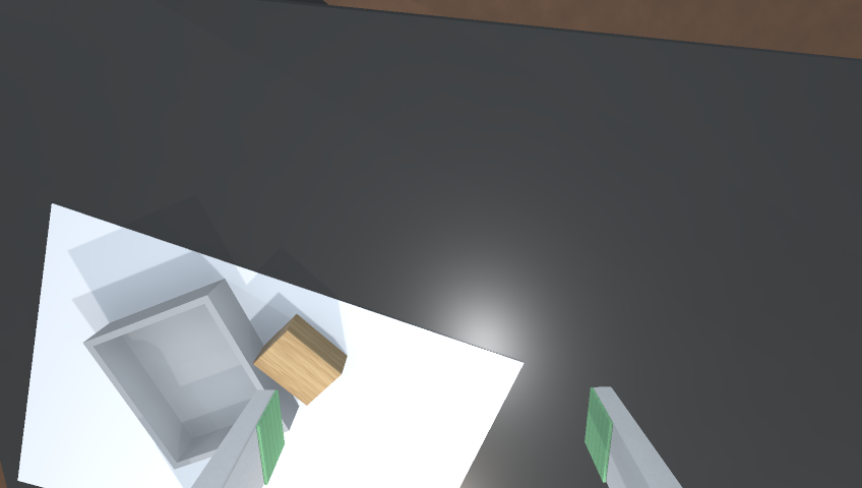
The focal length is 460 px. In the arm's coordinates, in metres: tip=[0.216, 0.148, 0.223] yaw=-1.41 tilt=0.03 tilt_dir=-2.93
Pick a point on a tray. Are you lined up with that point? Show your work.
Tray: at (187, 370)
Spot straight below the gripper: (431, 202)
Error right in the picture ≈ -0.219 m
Error up in the picture ≈ -0.150 m
Picture right, in the arm's axes = (cos(yaw), sin(yaw)) = (cos(-1.41), sin(-1.41)) = (0.160, -0.987)
Picture up, in the arm's axes = (-sin(yaw), cos(yaw)) = (0.987, 0.160)
Move = error right × picture right + error up × picture up = -0.219 × (0.160, -0.987) + (-0.150) × (0.987, 0.160) = (-0.183, 0.192) m
Goal = tip + move = (0.216, 0.148) + (-0.183, 0.192) = (0.033, 0.340) m
Length of the move = √((-0.183)² + 0.192²) = 0.265 m
Lined up (within 0.02 m)? 0.265 ≥ 0.02, so no
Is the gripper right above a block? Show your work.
Block: at (301, 360)
Spot straight below the gripper: (431, 202)
Error right in the picture ≈ -0.108 m
Error up in the picture ≈ -0.124 m
Picture right, in the arm's axes = (cos(yaw), sin(yaw)) = (cos(-1.41), sin(-1.41)) = (0.160, -0.987)
Picture up, in the arm's axes = (-sin(yaw), cos(yaw)) = (0.987, 0.160)
Move = error right × picture right + error up × picture up = -0.108 × (0.160, -0.987) + (-0.124) × (0.987, 0.160) = (-0.140, 0.087) m
Goal = tip + move = (0.216, 0.148) + (-0.140, 0.087) = (0.076, 0.235) m
Length of the move = √((-0.140)² + 0.087²) = 0.165 m
Lined up (within 0.02 m)? 0.165 ≥ 0.02, so no
